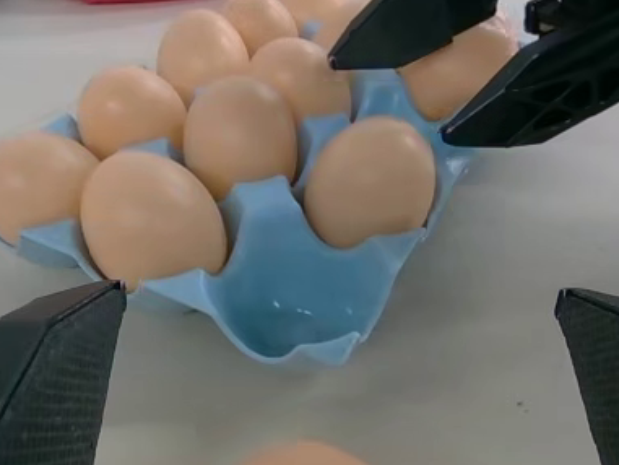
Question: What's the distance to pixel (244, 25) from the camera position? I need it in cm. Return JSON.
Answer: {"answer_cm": 27.8}

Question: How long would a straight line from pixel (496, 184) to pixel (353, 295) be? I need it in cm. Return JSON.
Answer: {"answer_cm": 10.9}

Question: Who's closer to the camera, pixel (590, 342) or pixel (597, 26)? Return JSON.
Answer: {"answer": "pixel (590, 342)"}

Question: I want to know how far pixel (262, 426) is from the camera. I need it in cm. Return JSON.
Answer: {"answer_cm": 16.9}

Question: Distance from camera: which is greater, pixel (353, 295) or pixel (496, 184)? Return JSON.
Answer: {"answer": "pixel (496, 184)"}

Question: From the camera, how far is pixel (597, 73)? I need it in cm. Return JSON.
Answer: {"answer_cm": 17.4}

